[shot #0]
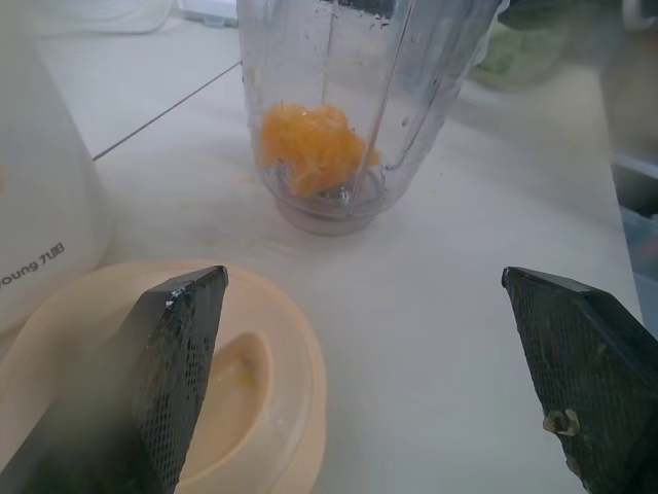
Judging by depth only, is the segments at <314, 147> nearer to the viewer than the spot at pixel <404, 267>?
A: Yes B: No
A
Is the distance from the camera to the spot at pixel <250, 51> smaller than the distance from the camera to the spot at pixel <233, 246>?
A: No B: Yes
B
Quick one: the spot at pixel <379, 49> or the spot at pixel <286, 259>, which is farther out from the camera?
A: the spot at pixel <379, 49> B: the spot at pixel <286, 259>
B
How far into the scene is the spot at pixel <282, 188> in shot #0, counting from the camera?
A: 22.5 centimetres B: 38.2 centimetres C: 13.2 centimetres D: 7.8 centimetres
A
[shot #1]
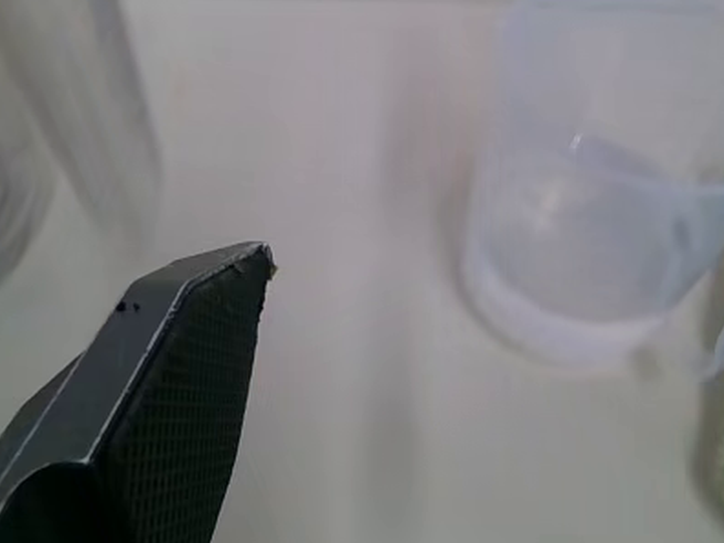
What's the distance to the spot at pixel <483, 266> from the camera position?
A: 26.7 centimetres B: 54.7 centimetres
A
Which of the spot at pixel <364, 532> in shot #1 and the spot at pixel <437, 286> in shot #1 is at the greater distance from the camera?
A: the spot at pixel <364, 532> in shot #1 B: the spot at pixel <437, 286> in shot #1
B
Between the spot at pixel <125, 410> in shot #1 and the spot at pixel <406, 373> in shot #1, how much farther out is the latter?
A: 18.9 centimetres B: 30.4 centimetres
A
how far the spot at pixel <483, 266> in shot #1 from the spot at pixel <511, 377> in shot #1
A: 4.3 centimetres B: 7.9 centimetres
A
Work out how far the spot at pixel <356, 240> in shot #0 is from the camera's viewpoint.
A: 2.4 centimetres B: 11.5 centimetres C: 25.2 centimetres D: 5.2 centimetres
C
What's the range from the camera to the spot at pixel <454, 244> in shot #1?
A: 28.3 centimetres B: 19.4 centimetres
A
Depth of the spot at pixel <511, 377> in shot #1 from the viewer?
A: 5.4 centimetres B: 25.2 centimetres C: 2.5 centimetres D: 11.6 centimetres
B
